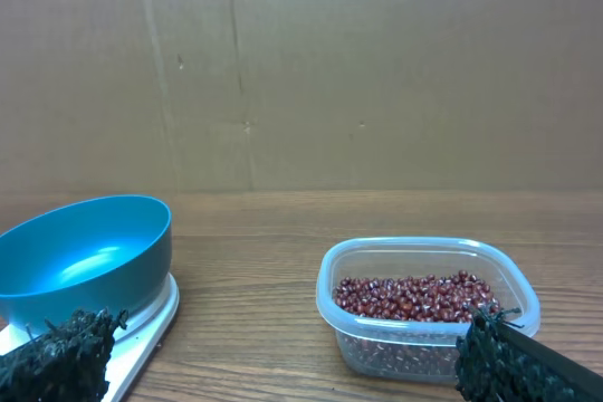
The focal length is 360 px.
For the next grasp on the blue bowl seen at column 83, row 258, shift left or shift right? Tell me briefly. Left, I think.
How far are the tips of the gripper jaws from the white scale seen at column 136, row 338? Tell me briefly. Approximately 27.9 cm.
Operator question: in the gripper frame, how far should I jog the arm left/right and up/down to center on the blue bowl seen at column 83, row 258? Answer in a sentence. It's 23.2 cm to the left and 15.4 cm down in the gripper's frame.
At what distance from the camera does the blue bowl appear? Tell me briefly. 39.7 cm from the camera.
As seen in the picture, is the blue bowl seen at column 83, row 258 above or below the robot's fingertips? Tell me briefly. In the picture, the blue bowl seen at column 83, row 258 is above the robot's fingertips.
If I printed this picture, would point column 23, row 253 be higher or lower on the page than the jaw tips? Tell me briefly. In the picture, point column 23, row 253 appears higher than the jaw tips.
